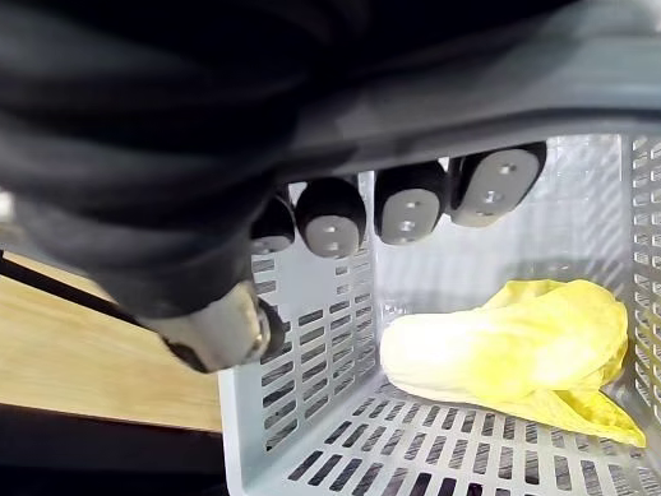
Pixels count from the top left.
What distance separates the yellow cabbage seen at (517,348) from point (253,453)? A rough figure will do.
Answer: 20 cm
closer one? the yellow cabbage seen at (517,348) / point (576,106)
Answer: point (576,106)
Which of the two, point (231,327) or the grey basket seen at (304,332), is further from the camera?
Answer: the grey basket seen at (304,332)
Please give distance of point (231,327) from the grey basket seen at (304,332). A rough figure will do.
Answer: 21 cm
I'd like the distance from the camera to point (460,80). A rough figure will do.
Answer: 6 cm
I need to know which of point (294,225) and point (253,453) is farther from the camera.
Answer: point (253,453)
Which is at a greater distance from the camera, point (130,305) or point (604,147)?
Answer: point (604,147)
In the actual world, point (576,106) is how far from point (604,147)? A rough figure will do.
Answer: 29 cm
